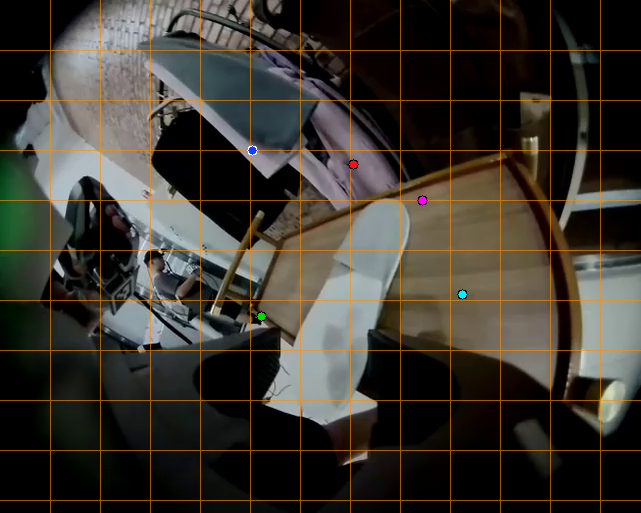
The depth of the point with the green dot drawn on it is 40.1 centimeters.
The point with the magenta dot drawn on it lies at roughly 19.8 centimeters from the camera.
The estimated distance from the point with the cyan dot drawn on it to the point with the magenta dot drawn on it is 14.7 centimeters.
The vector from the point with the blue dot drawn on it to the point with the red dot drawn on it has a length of 23.1 centimeters.
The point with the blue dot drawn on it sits 26.7 centimeters from the camera.
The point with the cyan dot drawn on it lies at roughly 11.6 centimeters from the camera.
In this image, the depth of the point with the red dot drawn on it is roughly 33.3 centimeters.
